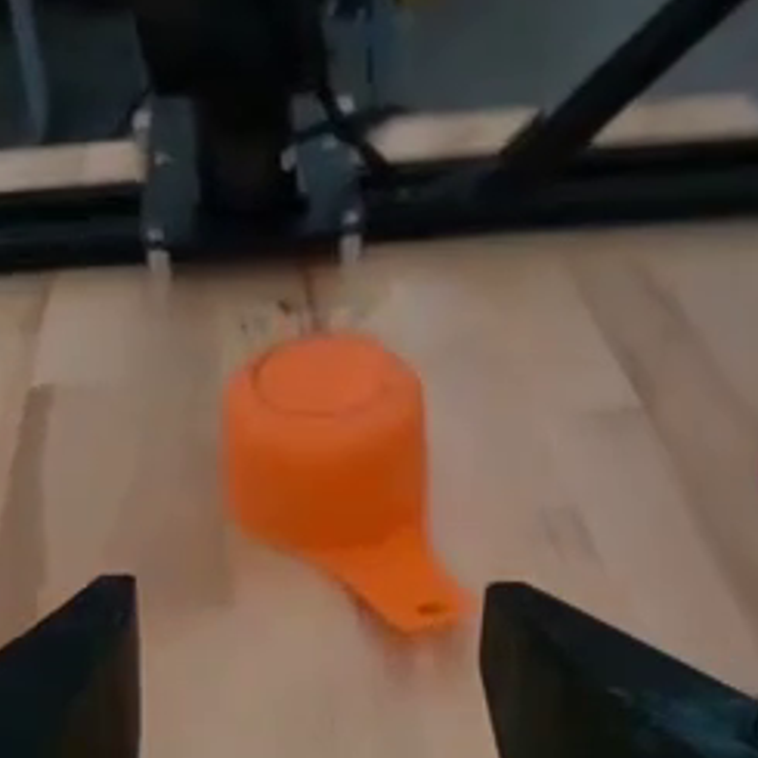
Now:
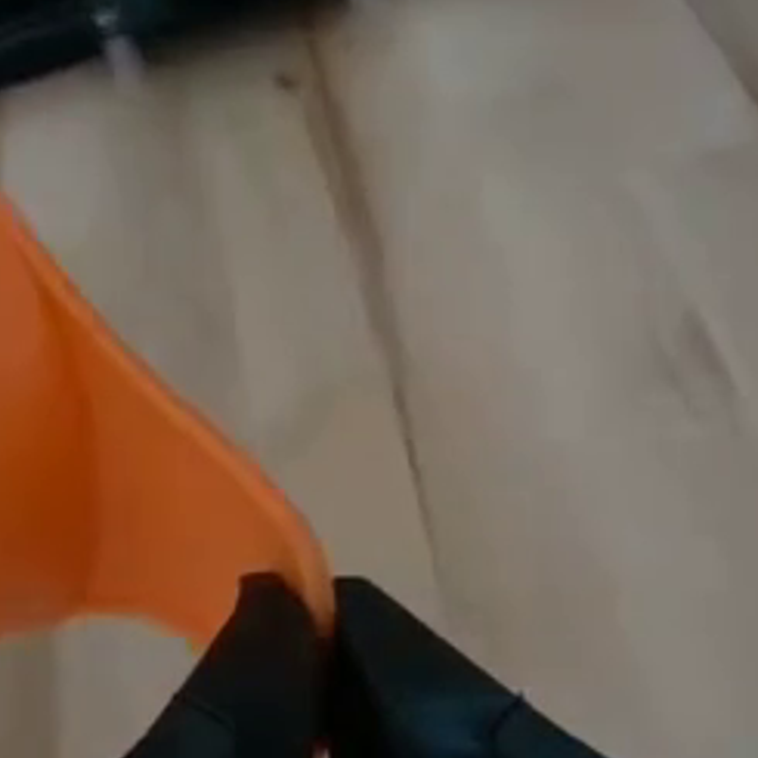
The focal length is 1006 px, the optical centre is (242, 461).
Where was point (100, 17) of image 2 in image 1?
[151, 233]
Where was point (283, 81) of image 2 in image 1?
[283, 306]
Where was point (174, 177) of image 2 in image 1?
[190, 354]
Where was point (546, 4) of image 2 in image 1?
[488, 294]
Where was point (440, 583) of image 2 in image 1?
[368, 655]
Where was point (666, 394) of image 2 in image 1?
[550, 554]
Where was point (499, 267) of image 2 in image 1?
[436, 455]
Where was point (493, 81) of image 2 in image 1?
[445, 336]
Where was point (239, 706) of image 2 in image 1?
on the gripper
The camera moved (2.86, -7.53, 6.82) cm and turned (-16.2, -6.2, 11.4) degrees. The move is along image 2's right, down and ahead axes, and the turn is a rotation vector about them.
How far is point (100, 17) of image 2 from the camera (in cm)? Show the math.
In image 1: (151, 233)
Lens distortion: small
Without the rotation = (151, 233) rotated by (16.2, 6.2, -11.4) degrees = (178, -76)
Parallax in y = -76 - 17 = -93 px
Pixels from centre = -76 - 461 = -537 px
Depth = (focal length · move down - pixels from centre · move ahead) / parallax = (1006 · (-7.53) - (-537) · 6.82) / (-93) = (-7575.18 - (-3662.34)) / (-93) = -3912.84 / (-93) = 42.1 cm
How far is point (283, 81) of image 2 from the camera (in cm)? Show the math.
In image 1: (283, 306)
Lens distortion: small
Without the rotation = (283, 306) rotated by (16.2, 6.2, -11.4) degrees = (337, -26)
Parallax in y = -26 - 81 = -107 px
Pixels from centre = -26 - 461 = -487 px
Depth = (focal length · move down - pixels from centre · move ahead) / parallax = (1006 · (-7.53) - (-487) · 6.82) / (-107) = (-7575.18 - (-3321.34)) / (-107) = -4253.84 / (-107) = 39.8 cm
